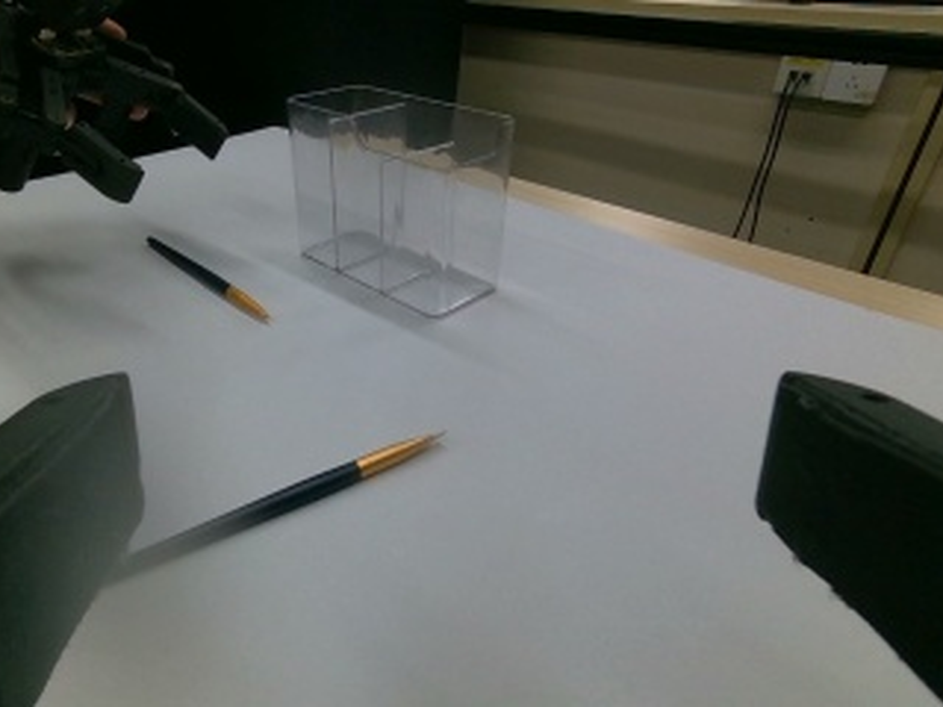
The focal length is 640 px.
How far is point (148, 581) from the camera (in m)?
0.209
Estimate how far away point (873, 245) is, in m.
1.275
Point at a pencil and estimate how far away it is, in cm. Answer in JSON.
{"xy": [195, 272], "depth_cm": 39.4}
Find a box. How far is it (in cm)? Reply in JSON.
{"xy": [422, 210], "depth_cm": 32.4}
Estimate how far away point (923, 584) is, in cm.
6.9
